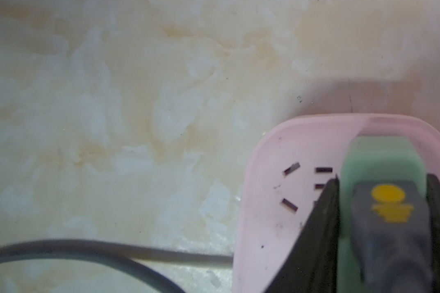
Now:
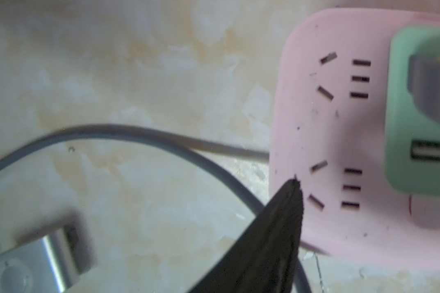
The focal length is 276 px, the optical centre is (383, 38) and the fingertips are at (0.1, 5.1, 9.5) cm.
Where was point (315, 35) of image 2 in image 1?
[279, 147]
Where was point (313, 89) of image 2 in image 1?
[278, 203]
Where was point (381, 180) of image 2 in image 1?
out of view
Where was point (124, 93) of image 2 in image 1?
[68, 202]
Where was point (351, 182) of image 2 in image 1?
out of view
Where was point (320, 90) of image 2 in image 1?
[284, 203]
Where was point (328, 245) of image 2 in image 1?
out of view
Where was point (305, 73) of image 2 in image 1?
[269, 186]
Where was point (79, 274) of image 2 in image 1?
out of view
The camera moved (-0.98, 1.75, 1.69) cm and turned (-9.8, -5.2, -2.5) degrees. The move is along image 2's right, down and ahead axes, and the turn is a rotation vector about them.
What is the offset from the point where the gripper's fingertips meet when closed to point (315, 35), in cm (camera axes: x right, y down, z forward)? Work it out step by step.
Same point in image 1: (279, 147)
Lens distortion: small, but non-square pixels can throw off triangulation
Estimated depth ≈ 11.6 cm
Right of the camera = (x − centre x) × depth / focal length = (315 − 383) × 11.6 / 276 = -2.9 cm
Down from the camera = (y − centre y) × depth / focal length = (35 − 38) × 11.6 / 276 = -0.1 cm
Offset = (right, down, depth) − fingertips = (-2.9, -0.1, 11.6) − (0.1, 5.1, 9.5) = (-3.0, -5.2, 2.1) cm
Would closing now pinch that exact spot? no
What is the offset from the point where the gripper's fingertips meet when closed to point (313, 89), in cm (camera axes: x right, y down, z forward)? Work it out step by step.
Same point in image 1: (278, 203)
Lens distortion: small, but non-square pixels can throw off triangulation
Estimated depth ≈ 11.5 cm
Right of the camera = (x − centre x) × depth / focal length = (313 − 383) × 11.5 / 276 = -2.9 cm
Down from the camera = (y − centre y) × depth / focal length = (89 − 38) × 11.5 / 276 = 2.1 cm
Offset = (right, down, depth) − fingertips = (-2.9, 2.1, 11.5) − (0.1, 5.1, 9.5) = (-3.0, -3.0, 2.0) cm
Would closing now pinch that exact spot? no
